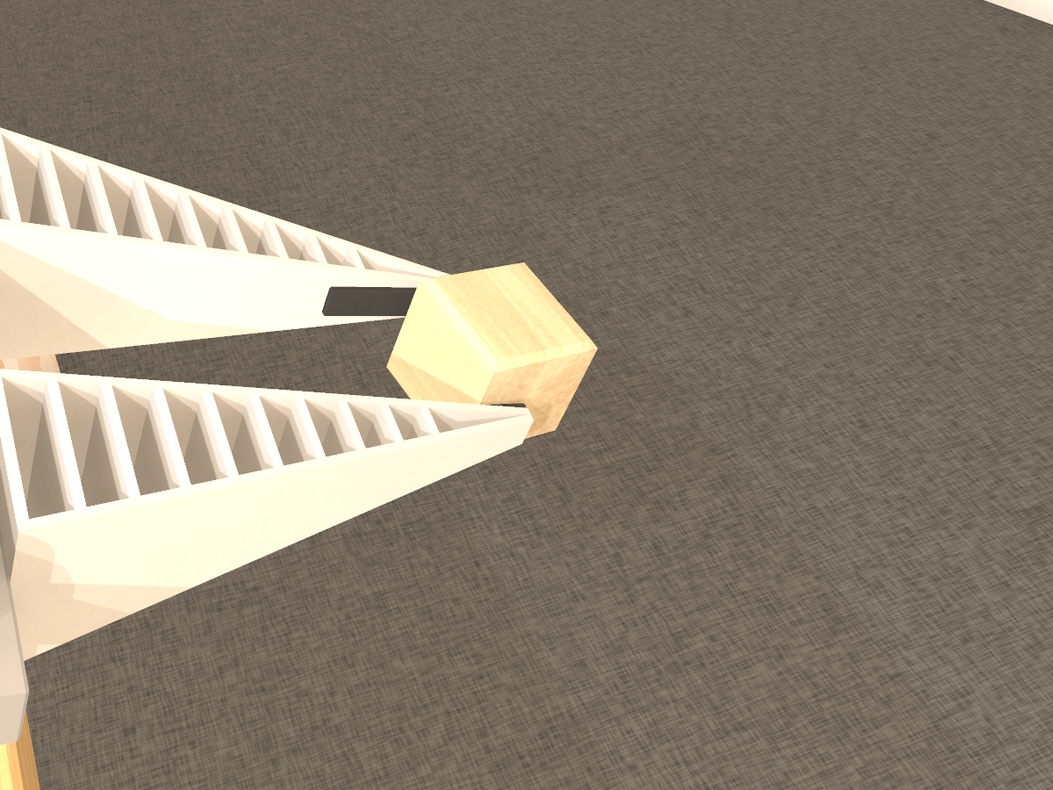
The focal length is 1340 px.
<question>How far does the block at (x=491, y=344) sit from the surface at (x=227, y=154)?
a. 780 mm
b. 1578 mm</question>
<answer>b.</answer>
<question>is the surface at (x=74, y=446) further away than 110 mm from cam
a. Yes
b. No</question>
<answer>a.</answer>
<question>In this picture, how far from the camera is the block at (x=491, y=344)?
a. 324 mm
b. 229 mm</question>
<answer>b.</answer>
<question>what's the gap in depth from the surface at (x=231, y=277) to the surface at (x=227, y=154)
a. 710 mm
b. 6707 mm
c. 1501 mm
d. 3173 mm</question>
<answer>c.</answer>
<question>Based on this photo, what's the distance between the surface at (x=789, y=162) and the surface at (x=74, y=446)?
a. 1578 mm
b. 2466 mm
c. 3852 mm</question>
<answer>a.</answer>
